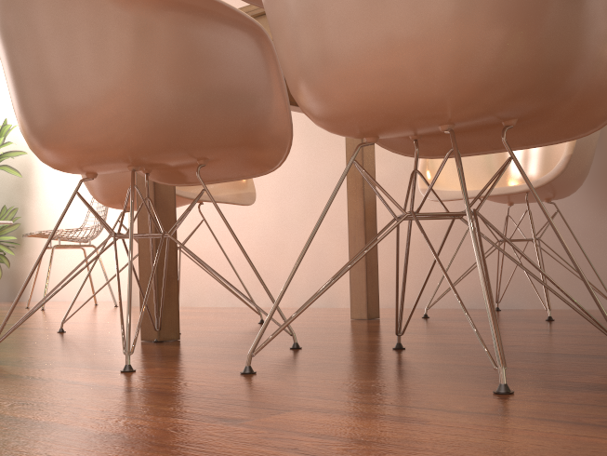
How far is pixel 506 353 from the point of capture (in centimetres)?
164

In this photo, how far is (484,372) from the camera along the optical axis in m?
1.34

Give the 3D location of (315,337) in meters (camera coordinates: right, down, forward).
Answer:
(0.03, 0.29, 2.19)

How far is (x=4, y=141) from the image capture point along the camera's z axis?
6.90 metres

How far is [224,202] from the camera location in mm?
2670

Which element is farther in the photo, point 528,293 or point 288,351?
point 528,293

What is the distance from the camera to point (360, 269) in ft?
9.58

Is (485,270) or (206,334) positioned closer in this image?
(485,270)

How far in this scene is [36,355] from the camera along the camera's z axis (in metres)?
1.90

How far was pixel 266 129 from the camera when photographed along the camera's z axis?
1831mm

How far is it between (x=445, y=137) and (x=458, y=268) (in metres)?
1.94

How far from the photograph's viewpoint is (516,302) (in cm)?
336

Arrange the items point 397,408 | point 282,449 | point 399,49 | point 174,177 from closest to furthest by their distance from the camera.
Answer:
point 282,449
point 397,408
point 399,49
point 174,177

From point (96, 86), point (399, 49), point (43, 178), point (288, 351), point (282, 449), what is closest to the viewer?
point (282, 449)

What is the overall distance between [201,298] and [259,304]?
450mm

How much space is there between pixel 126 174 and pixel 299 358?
1.18 metres

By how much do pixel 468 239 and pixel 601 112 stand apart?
2.04 meters

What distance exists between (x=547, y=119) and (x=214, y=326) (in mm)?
1571

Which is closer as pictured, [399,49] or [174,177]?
[399,49]

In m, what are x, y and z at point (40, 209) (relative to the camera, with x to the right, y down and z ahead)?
(-2.22, -0.15, 6.92)

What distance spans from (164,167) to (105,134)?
258 millimetres

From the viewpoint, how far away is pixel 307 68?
1363mm

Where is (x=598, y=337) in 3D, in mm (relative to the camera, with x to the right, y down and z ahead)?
(700, 260, 1944)
